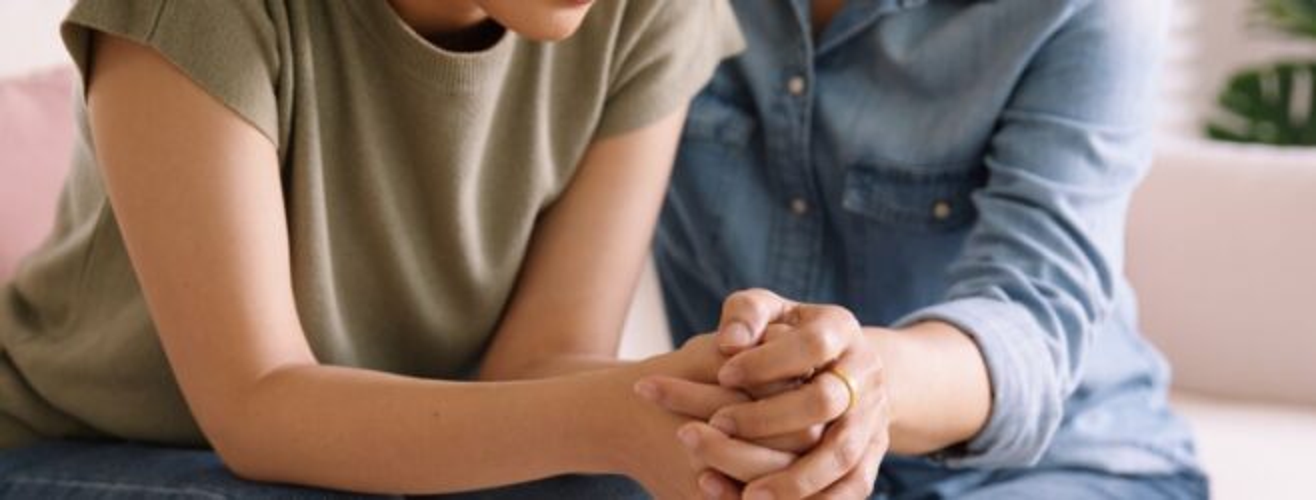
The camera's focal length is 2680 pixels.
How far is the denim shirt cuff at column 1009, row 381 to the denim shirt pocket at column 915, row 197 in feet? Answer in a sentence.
A straight line from the denim shirt cuff at column 1009, row 381 to the denim shirt pocket at column 915, row 197 would be 0.8 ft long.

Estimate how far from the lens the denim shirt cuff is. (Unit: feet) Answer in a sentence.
The denim shirt cuff sits 6.3 ft from the camera.

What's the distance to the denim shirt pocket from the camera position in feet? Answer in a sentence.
In camera coordinates, the denim shirt pocket has a depth of 6.9 ft.

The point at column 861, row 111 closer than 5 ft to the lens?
no

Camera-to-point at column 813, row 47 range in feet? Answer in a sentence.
The range from the camera to the point at column 813, row 47 is 7.0 ft.

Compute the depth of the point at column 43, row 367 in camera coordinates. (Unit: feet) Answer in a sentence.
From the lens, the point at column 43, row 367 is about 6.2 ft away.

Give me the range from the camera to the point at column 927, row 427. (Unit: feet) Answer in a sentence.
Seen from the camera, the point at column 927, row 427 lies at a depth of 6.2 ft.

